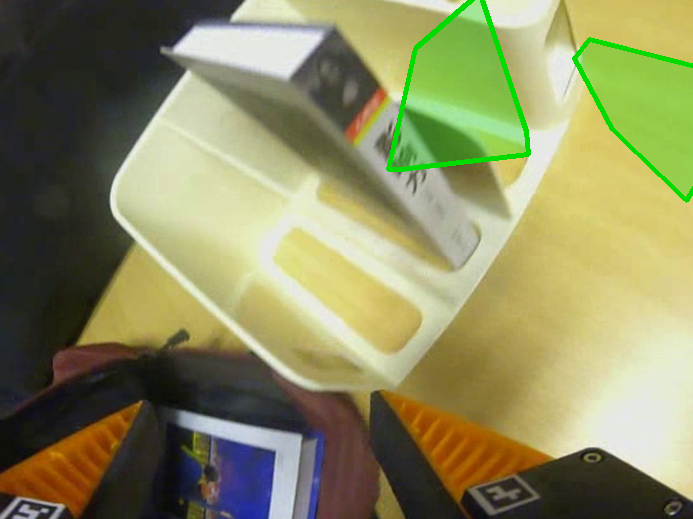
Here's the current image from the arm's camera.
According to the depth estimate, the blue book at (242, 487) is 29.7 cm from the camera.
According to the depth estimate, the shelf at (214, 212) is 35.5 cm from the camera.
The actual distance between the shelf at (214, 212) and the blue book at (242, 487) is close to 28.3 cm.
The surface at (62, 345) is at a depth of 54.4 cm.
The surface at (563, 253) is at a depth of 31.4 cm.
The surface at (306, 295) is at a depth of 38.8 cm.
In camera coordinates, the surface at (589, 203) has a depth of 31.1 cm.
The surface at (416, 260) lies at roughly 35.8 cm from the camera.
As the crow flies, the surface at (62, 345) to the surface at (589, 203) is 74.3 cm.
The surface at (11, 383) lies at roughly 48.8 cm from the camera.
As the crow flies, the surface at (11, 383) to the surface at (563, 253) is 78.4 cm.
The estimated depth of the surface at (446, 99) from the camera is 35.9 cm.
